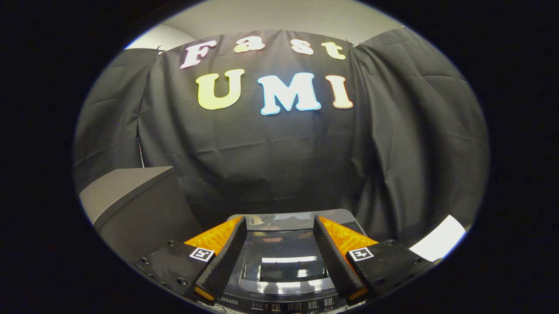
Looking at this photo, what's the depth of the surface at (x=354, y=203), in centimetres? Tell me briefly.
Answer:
Approximately 106.8 centimeters.
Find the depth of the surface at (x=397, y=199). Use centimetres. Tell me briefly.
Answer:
Close to 64.4 centimeters.
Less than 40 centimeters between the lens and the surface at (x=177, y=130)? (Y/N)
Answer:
N
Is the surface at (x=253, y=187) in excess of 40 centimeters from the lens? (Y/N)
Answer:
Y
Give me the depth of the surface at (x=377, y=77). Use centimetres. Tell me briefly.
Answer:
Estimated at 68.1 centimeters.
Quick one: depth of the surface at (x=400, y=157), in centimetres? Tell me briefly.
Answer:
The camera is 64.4 centimeters from the surface at (x=400, y=157).
